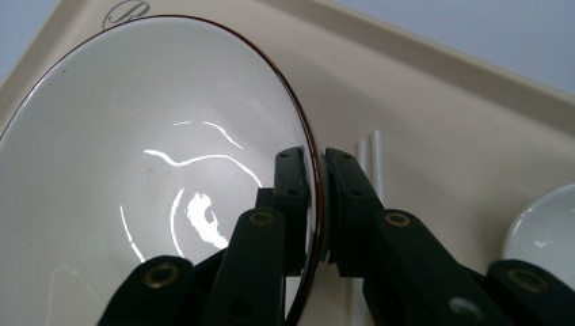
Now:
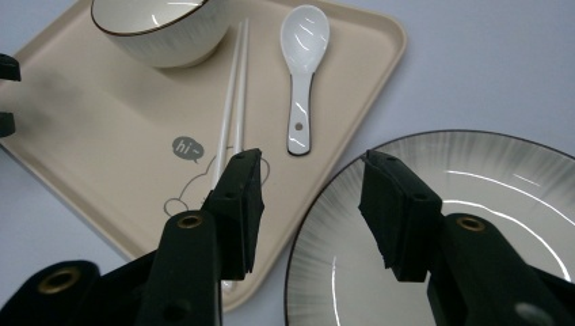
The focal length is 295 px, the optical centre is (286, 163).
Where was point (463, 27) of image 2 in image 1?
out of view
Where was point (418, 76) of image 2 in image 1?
out of view
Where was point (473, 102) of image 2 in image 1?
out of view
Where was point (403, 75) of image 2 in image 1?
out of view
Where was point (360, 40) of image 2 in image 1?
out of view
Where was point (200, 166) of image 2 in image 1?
out of view
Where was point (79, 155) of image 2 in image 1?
out of view
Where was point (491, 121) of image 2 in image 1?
out of view
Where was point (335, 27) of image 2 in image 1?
out of view
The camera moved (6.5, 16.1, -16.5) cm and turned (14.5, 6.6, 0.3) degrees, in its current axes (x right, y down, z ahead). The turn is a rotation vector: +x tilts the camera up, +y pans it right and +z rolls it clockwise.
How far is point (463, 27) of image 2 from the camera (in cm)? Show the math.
Match in image 1: out of view, so can't triangulate
Estimated depth ≈ 24.3 cm
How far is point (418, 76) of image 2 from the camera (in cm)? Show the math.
Match in image 1: out of view, so can't triangulate
Estimated depth ≈ 23.0 cm
